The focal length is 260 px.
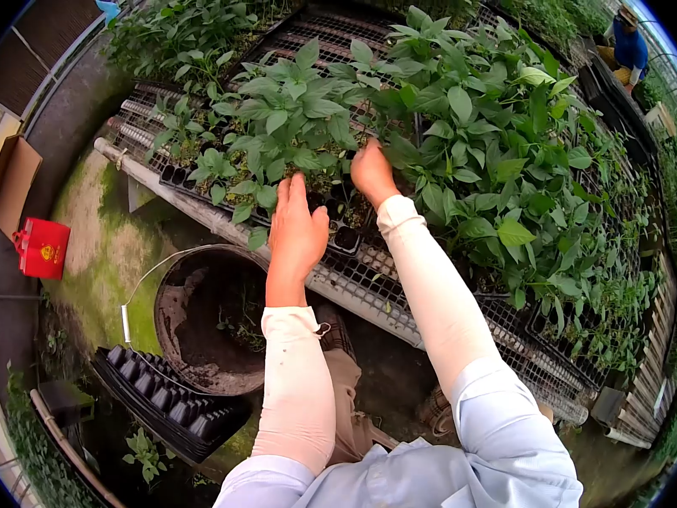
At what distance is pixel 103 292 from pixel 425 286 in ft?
4.273

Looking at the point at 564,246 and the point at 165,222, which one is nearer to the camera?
the point at 564,246

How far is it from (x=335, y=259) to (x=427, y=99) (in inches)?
14.03

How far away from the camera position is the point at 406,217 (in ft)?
1.109

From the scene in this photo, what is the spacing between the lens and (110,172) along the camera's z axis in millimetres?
890

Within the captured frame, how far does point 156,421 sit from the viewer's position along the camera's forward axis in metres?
0.275

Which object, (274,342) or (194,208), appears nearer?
(274,342)

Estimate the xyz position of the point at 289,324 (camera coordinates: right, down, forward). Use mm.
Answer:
(-53, 76, 272)

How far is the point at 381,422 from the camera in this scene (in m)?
0.752

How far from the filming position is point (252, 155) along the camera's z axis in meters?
0.368

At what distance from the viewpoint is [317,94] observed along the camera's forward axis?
0.318 meters

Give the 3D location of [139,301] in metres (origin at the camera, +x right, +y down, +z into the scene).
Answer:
(-0.804, 0.185, 0.816)

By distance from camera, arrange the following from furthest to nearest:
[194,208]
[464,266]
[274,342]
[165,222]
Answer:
1. [165,222]
2. [194,208]
3. [464,266]
4. [274,342]

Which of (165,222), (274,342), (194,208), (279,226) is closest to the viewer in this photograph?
(274,342)

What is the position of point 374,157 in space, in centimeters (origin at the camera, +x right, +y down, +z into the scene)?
(5.4, -14.6, 37.4)

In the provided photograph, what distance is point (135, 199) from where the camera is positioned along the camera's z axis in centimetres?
67.9

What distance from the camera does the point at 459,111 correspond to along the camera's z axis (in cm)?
27.6

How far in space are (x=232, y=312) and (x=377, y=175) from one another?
2.097 feet

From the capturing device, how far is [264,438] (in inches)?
9.05

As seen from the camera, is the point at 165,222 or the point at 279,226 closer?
the point at 279,226

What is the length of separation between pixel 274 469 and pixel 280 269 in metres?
0.223

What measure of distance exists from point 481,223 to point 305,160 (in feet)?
0.847

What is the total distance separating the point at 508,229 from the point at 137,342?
1.225 meters
